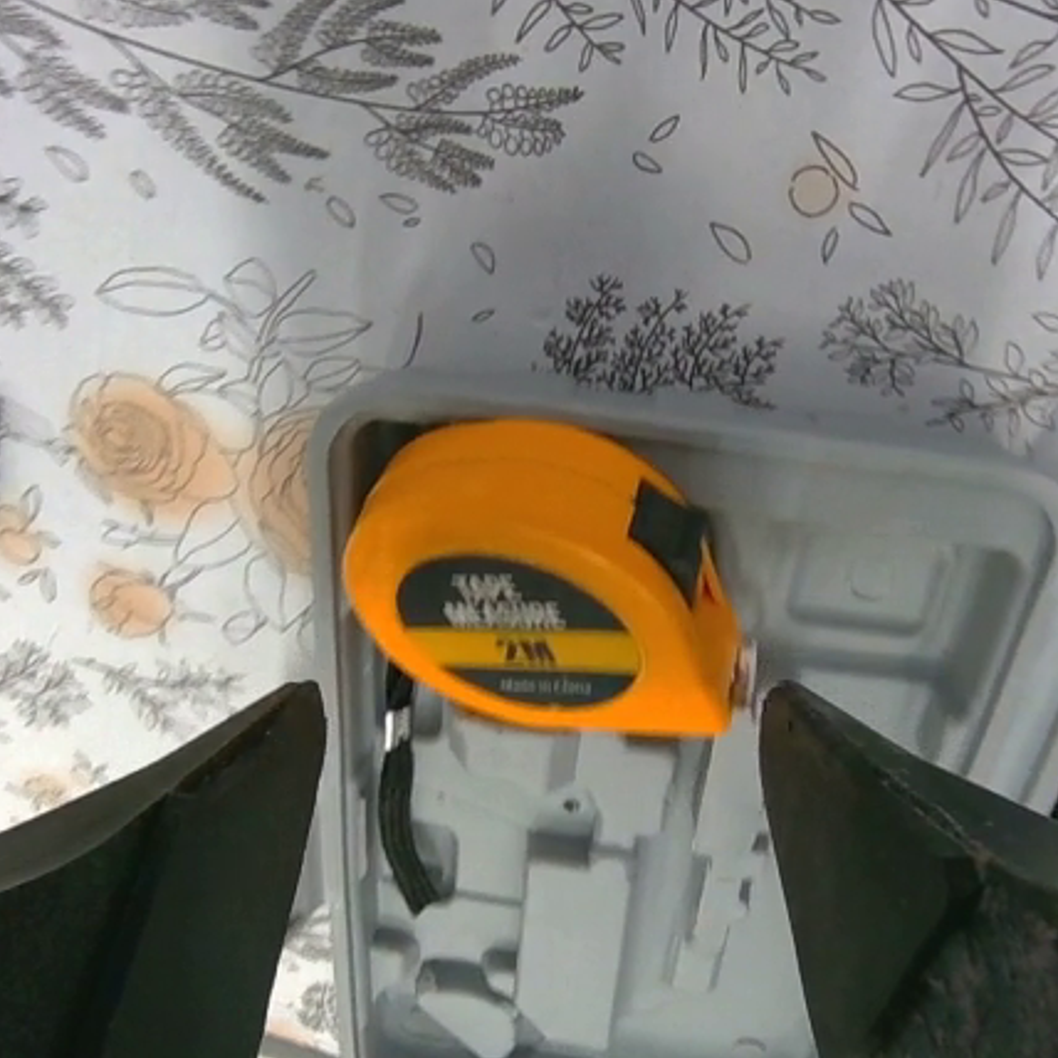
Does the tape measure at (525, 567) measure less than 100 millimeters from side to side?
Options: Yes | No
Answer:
Yes
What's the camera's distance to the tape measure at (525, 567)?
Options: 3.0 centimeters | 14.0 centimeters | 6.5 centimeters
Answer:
14.0 centimeters
